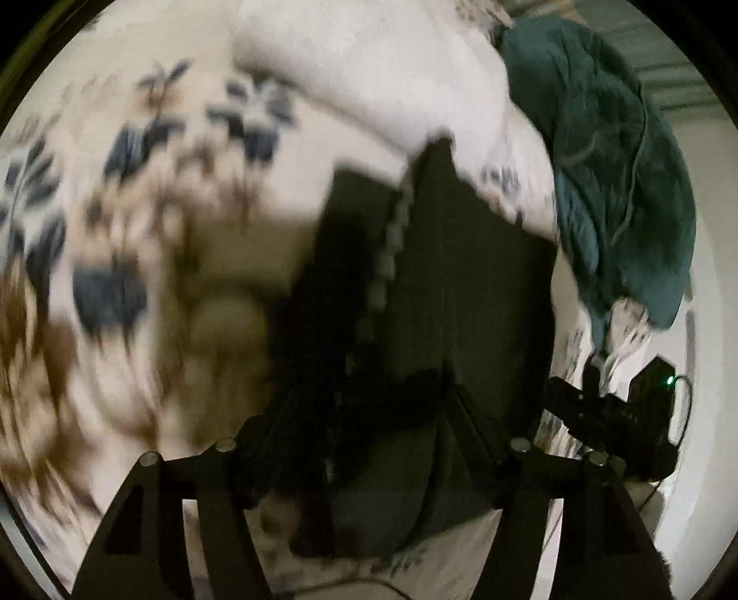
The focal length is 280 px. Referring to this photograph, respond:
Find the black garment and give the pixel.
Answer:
(461,286)

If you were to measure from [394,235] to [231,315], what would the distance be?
12.2cm

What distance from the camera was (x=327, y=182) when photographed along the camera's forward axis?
0.580 ft

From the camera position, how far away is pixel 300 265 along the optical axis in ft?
0.559

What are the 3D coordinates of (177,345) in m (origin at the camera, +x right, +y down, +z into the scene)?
(-0.110, 0.019, 0.134)

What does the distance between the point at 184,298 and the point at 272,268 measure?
57 millimetres

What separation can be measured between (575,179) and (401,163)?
43.8 centimetres

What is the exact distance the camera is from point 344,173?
0.182m

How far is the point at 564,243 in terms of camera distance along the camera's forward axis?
406 mm

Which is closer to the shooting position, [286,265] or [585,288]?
[286,265]

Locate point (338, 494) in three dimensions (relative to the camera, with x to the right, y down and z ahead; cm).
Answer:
(-2.1, 12.4, 16.5)

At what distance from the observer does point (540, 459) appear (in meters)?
0.069

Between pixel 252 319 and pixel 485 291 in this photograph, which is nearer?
pixel 252 319

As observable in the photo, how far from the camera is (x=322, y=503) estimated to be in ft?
0.523

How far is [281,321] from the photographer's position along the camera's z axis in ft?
0.539

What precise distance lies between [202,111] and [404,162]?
0.162 metres

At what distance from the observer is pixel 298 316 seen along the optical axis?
0.553 feet
